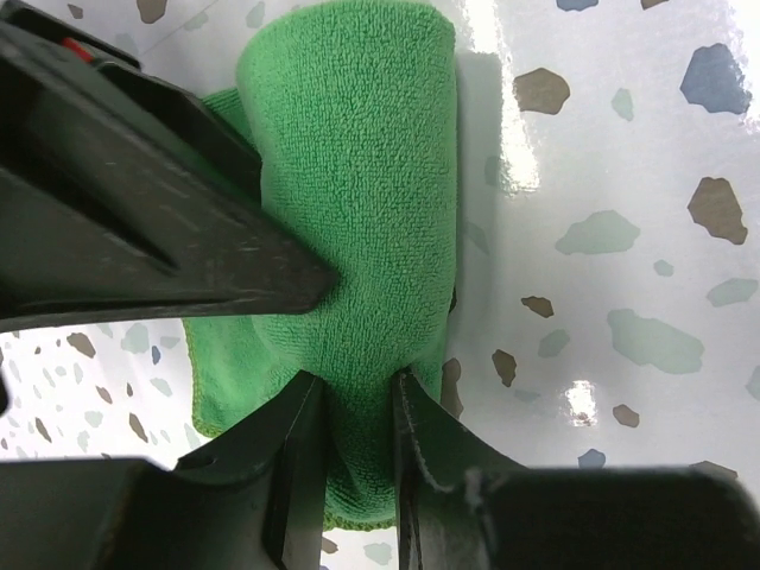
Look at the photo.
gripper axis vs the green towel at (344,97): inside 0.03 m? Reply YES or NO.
NO
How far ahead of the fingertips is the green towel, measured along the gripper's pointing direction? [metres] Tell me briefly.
Something like 0.028 m.
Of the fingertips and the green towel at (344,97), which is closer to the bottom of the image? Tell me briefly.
The fingertips are closer to the bottom edge than the green towel at (344,97).
